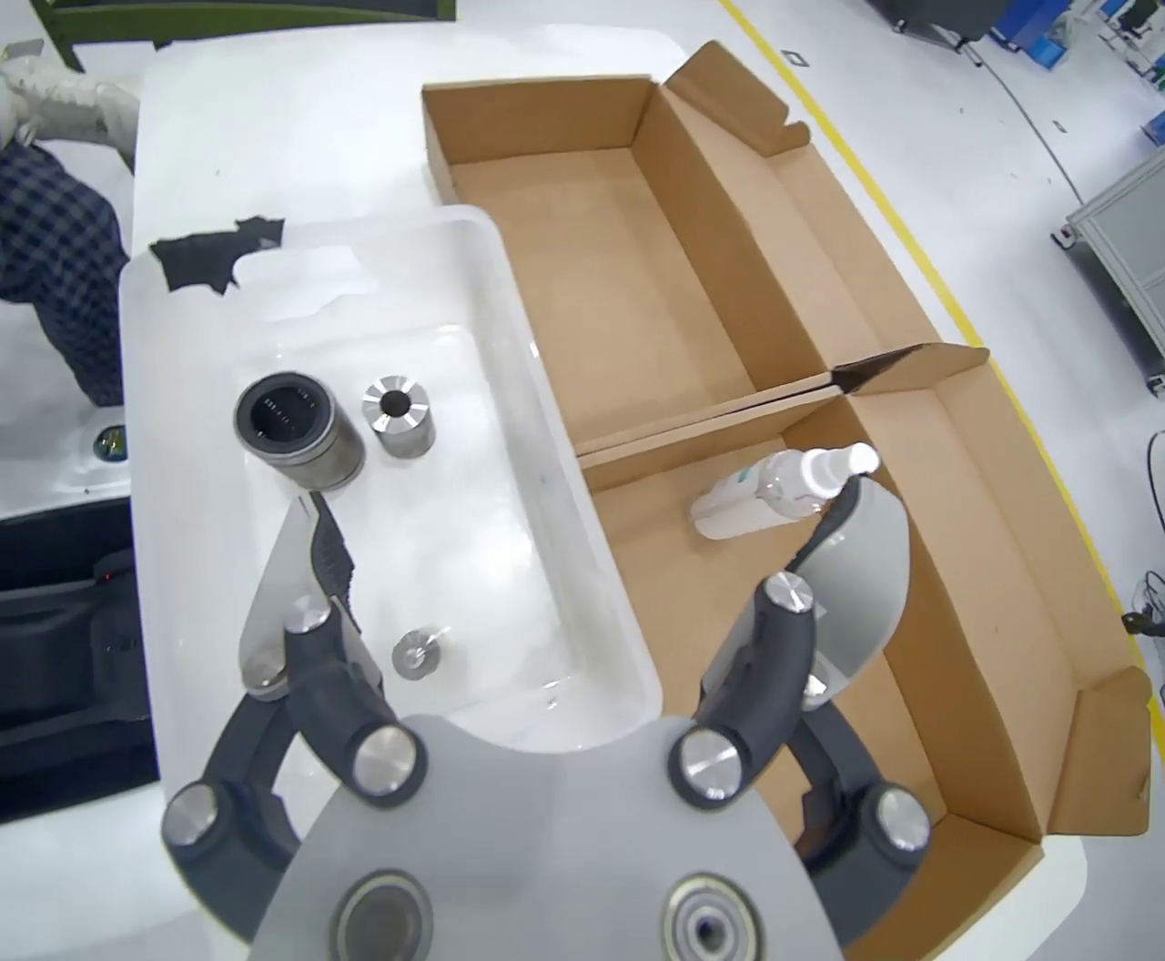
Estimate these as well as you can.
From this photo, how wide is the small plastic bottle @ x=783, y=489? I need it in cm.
3.8 cm
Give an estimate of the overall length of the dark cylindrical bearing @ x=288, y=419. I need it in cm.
7.5 cm
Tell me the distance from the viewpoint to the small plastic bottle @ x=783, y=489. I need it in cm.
22.6 cm
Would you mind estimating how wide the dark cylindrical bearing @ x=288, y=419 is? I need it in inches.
1.9 in
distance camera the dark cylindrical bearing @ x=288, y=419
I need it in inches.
10.1 in
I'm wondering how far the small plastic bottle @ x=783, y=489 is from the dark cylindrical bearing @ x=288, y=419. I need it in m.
0.283 m
